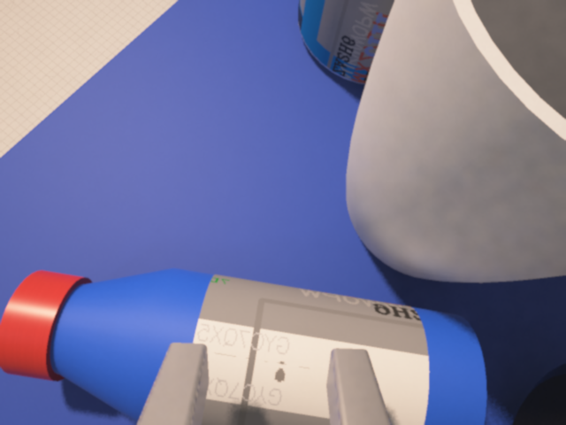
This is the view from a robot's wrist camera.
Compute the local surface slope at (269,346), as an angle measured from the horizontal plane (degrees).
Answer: Approximately 8°.
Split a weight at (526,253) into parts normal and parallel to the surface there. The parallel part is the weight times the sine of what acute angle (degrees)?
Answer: Approximately 88°.
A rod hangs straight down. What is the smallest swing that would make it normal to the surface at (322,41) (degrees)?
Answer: Approximately 90°.
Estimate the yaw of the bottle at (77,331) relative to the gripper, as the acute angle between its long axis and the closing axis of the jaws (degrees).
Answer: Approximately 7°.
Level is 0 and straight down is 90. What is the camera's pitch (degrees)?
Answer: Approximately 73°.
